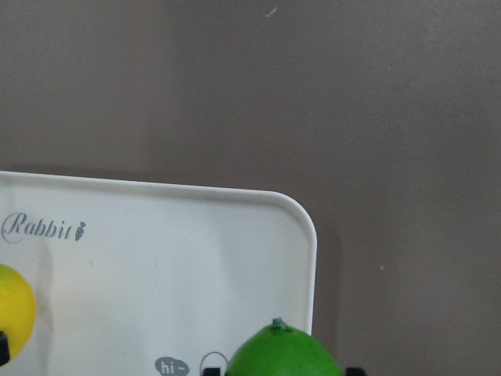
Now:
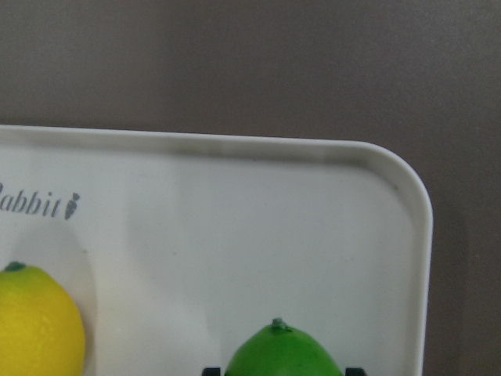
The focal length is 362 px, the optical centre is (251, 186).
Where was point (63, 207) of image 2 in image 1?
[73, 232]
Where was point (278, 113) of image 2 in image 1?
[223, 168]
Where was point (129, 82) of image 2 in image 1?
[118, 142]
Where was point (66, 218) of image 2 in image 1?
[76, 240]
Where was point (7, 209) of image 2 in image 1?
[31, 233]
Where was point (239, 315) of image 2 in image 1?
[199, 304]
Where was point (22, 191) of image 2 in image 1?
[41, 220]
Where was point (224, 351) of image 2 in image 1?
[190, 329]
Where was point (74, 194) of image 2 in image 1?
[81, 222]
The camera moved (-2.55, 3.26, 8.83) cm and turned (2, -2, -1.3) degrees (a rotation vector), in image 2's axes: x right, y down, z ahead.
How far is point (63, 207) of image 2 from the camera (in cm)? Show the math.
Same point in image 1: (73, 232)
Lens distortion: small
With the camera's turn undone = (73, 232) rotated by (-2, 2, 1.3) degrees = (87, 240)
Parallax in y = 240 - 207 = 33 px
Pixels from centre = 240 - 186 = 54 px
Depth = (focal length × move down - pixels from centre × move ahead) / parallax = (362 × 3.26 - 54 × 8.83) / 33 = (1180.12 - 476.82) / 33 = 703.3 / 33 = 21.3 cm
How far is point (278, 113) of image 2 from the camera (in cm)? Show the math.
Same point in image 1: (223, 168)
Lens distortion: small
With the camera's turn undone = (223, 168) rotated by (-2, 2, 1.3) degrees = (236, 180)
Parallax in y = 180 - 113 = 67 px
Pixels from centre = 180 - 186 = -6 px
Depth = (focal length × move down - pixels from centre × move ahead) / parallax = (362 × 3.26 - (-6) × 8.83) / 67 = (1180.12 - (-52.98)) / 67 = 1233.1 / 67 = 18.4 cm
